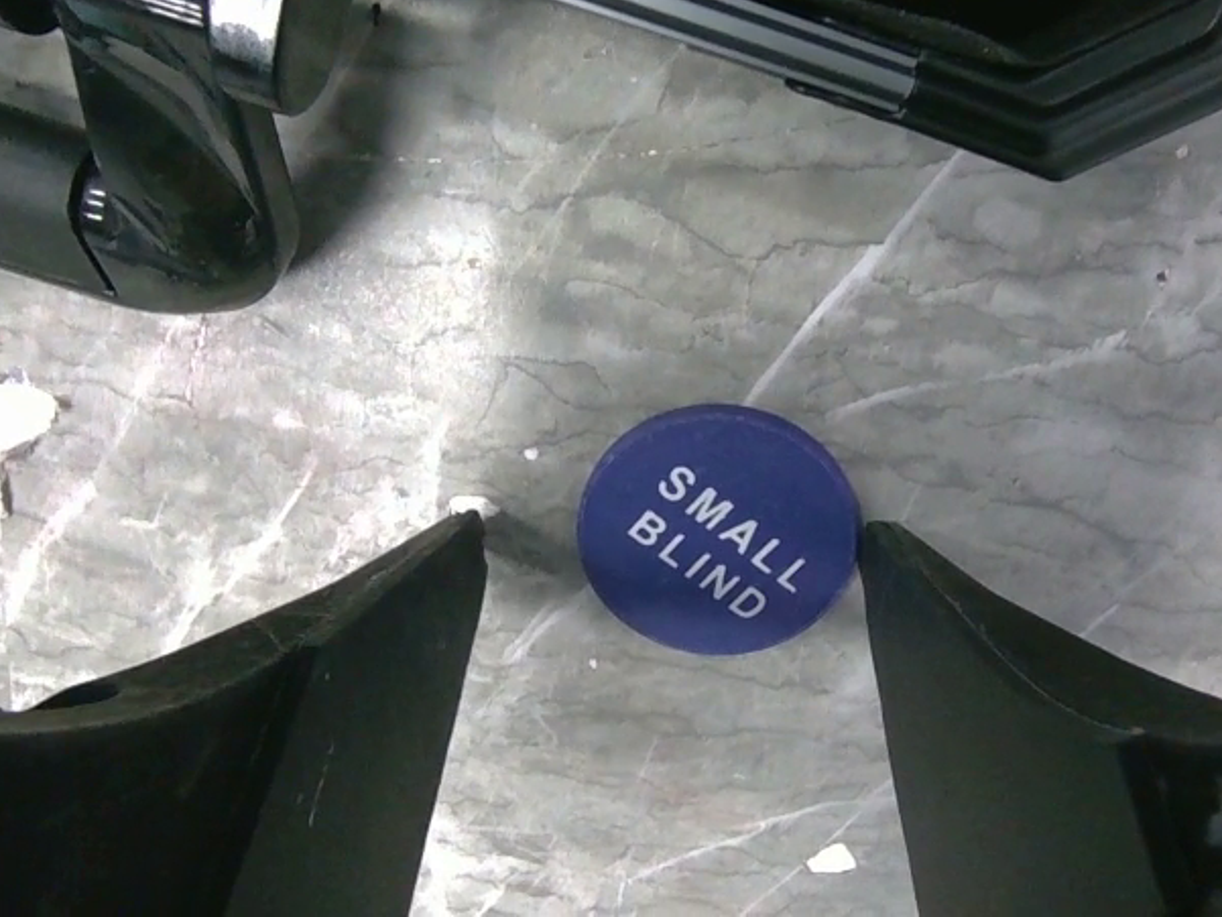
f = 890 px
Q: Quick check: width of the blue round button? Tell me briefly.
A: The width across the blue round button works out to 4.7 centimeters.
